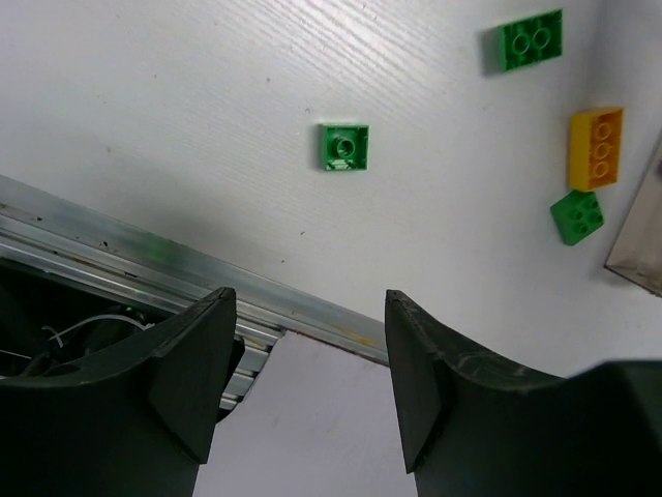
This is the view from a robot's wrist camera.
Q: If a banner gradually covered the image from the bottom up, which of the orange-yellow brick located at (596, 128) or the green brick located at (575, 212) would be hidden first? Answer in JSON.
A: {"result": "the green brick"}
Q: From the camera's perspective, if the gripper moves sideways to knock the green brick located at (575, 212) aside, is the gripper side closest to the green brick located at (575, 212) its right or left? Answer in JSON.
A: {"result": "right"}
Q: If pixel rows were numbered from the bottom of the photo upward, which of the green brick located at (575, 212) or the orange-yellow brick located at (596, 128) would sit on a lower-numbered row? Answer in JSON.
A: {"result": "the green brick"}
